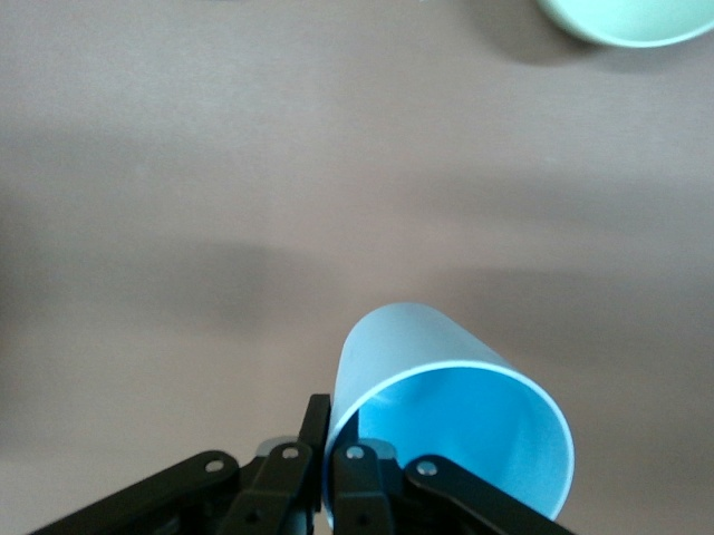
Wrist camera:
Of point x=127, y=197 and point x=266, y=416, the more remote from the camera is point x=266, y=416.
The camera's distance to point x=432, y=313 comes out to 0.204 m.
From where the picture was taken, point x=401, y=104 is about 0.295 m away.
The picture puts point x=475, y=89 at a depth of 0.291 m.
